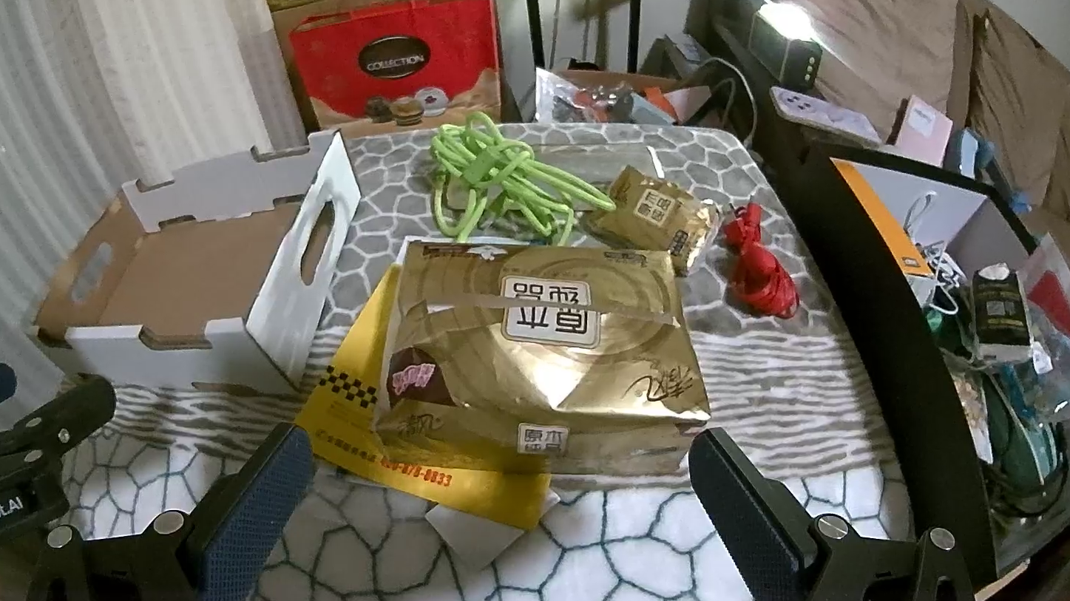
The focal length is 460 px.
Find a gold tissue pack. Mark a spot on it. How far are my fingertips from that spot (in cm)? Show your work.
Where the fingertips would meet: pixel (504, 420), depth: about 12.9 cm
Gold tissue pack: pixel (522, 359), depth: about 16.5 cm
Forward = object depth - fingertip depth = 16.5 - 12.9 = 3.6 cm
Right of the fingertips: about 0.7 cm
Down from the fingertips: about -1.3 cm
Total distance = sqrt(forward^2 + right^2 + down^2) = sqrt(3.6^2 + 0.7^2 + (-1.3)^2) = 3.9 cm
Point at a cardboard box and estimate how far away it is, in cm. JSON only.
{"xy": [202, 276], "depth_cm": 30.3}
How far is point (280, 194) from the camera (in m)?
0.332
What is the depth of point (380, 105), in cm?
70.6
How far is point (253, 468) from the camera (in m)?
0.080
